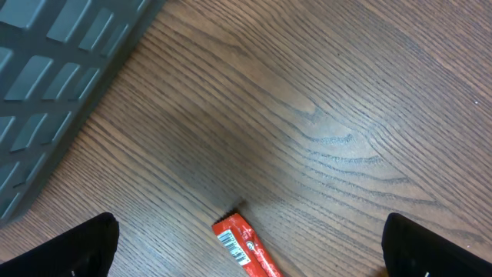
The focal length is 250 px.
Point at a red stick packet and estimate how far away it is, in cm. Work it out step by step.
Position in the image: (233, 230)
Opposite edges: (236, 260), (259, 241)
Size in pixels = sqrt((259 - 236)**2 + (260 - 241)**2) = 30 px
Actual size ~ 2.6 cm
Depth = focal length * actual size / size in pixels = 250 * 2.6 / 30 = 21.7 cm
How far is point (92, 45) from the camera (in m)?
0.16
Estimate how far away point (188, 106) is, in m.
0.22
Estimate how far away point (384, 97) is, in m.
0.21
